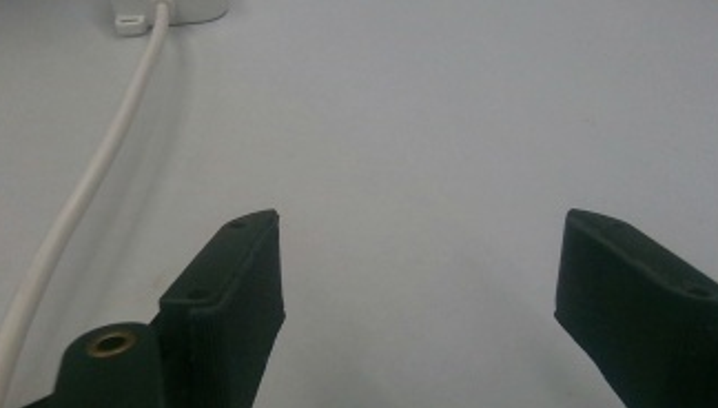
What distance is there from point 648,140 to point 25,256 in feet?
0.888

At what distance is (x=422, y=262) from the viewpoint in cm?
17.7

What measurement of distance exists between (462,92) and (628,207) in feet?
0.336

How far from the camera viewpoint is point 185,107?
0.243 metres

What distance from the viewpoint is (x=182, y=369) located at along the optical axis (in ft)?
0.233

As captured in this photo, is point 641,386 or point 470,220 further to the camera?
point 470,220

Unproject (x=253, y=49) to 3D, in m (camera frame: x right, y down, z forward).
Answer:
(-0.061, -0.090, 0.285)

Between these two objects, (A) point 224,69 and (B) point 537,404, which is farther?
(A) point 224,69

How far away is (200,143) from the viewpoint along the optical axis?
0.223 metres

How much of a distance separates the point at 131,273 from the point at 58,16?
23.2cm

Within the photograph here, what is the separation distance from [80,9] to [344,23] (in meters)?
0.173

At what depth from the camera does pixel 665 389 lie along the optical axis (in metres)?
0.075

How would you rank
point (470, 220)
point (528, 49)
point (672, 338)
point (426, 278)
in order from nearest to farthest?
point (672, 338) < point (426, 278) < point (470, 220) < point (528, 49)

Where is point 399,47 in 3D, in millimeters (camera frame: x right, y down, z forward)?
(25, -93, 289)

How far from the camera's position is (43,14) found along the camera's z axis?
314 millimetres

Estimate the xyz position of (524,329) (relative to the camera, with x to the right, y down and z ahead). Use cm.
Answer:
(5.5, 4.1, 15.7)

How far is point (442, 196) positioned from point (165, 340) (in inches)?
5.76

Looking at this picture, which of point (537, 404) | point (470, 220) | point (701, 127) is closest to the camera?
point (537, 404)

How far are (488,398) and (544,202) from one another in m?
0.090

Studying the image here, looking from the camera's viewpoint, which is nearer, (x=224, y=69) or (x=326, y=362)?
(x=326, y=362)

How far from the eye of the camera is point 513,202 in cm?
19.8

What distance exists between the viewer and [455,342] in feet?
0.504

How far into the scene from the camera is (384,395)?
0.465 ft
